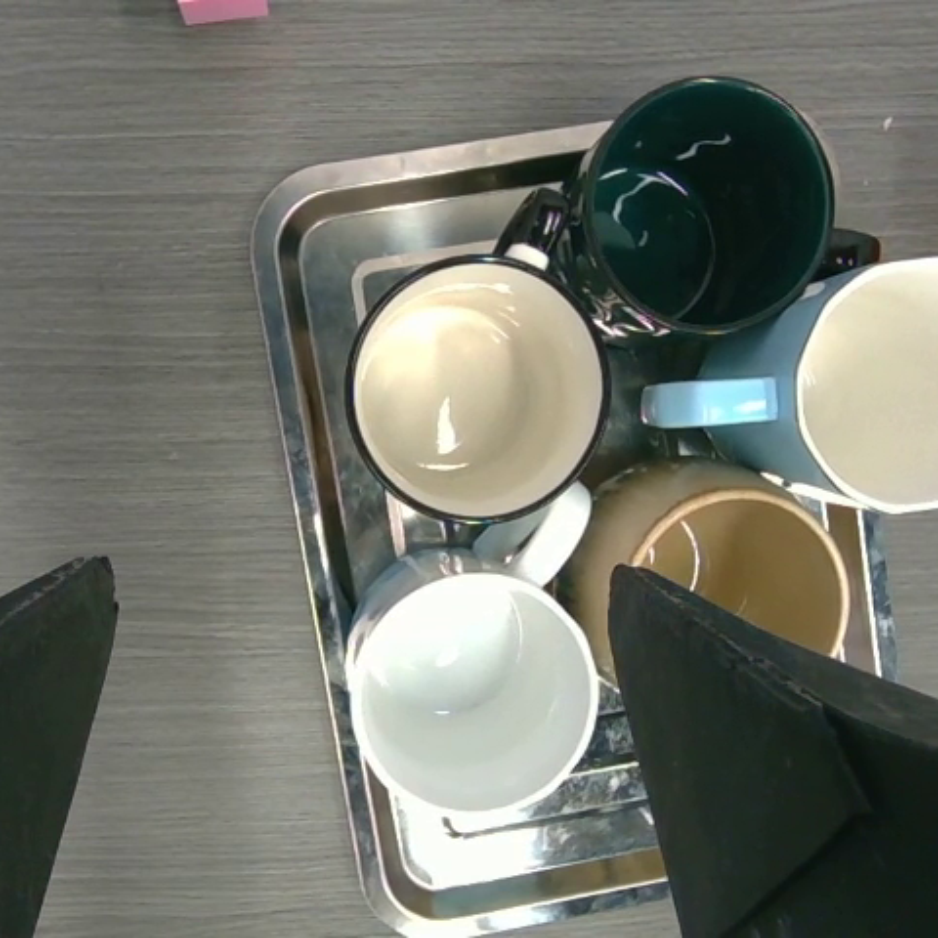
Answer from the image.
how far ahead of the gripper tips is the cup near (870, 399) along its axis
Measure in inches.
5.2 in

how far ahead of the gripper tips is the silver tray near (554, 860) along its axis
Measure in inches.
1.3 in

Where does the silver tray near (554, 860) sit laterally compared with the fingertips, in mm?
88 mm to the right

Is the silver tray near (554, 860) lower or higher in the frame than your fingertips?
lower

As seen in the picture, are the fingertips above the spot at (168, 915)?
yes

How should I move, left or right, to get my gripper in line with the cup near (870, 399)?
right

